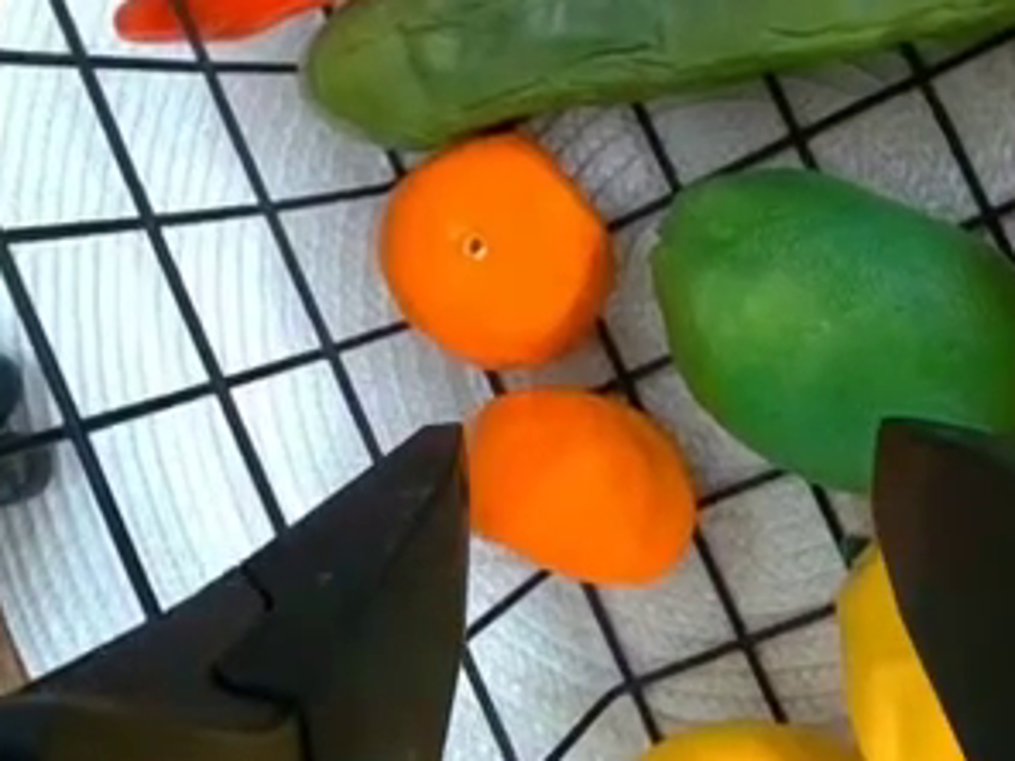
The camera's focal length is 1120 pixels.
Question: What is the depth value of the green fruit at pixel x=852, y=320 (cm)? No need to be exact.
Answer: 17 cm

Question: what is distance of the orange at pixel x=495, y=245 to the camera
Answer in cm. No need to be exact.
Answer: 19 cm

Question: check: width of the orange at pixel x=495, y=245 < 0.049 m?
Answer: Yes

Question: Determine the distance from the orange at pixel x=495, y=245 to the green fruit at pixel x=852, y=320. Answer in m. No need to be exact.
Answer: 0.06 m

